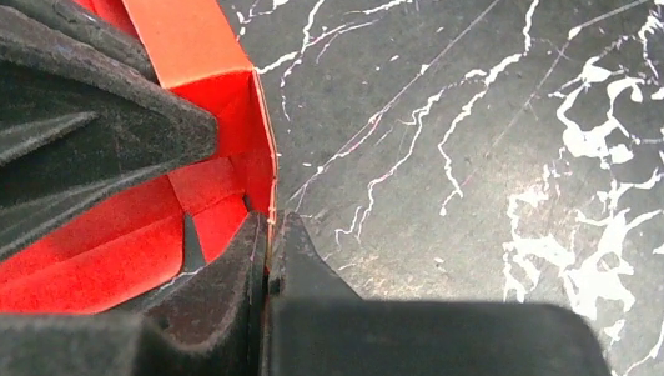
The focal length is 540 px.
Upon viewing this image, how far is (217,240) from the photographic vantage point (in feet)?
0.647

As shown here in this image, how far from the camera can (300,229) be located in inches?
4.99

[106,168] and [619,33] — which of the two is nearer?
[106,168]

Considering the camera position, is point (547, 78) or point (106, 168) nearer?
point (106, 168)

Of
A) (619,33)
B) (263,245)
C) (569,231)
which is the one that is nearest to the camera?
(263,245)

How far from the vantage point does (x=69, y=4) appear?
4.57 inches

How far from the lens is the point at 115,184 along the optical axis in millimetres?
125

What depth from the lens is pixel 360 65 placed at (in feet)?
0.718

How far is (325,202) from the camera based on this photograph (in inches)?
7.95

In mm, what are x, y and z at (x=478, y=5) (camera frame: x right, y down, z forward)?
(61, -76, 226)

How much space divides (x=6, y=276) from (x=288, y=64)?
0.430ft

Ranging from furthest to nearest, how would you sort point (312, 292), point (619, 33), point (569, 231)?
point (619, 33), point (569, 231), point (312, 292)

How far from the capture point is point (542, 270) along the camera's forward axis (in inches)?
7.60

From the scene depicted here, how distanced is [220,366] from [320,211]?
15.4 cm

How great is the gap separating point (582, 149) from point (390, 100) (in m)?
0.073

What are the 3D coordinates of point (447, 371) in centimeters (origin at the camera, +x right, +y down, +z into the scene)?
(0.7, 1.1, 3.2)

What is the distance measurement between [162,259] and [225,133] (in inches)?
2.97

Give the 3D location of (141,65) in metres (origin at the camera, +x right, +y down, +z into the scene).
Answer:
(-0.046, -0.030, 0.127)

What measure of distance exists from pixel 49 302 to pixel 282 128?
0.106m

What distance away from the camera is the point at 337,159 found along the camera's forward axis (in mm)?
207

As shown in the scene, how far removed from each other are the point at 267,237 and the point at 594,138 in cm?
14.5

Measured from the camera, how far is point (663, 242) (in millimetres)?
195

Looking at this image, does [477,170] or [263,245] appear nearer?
[263,245]
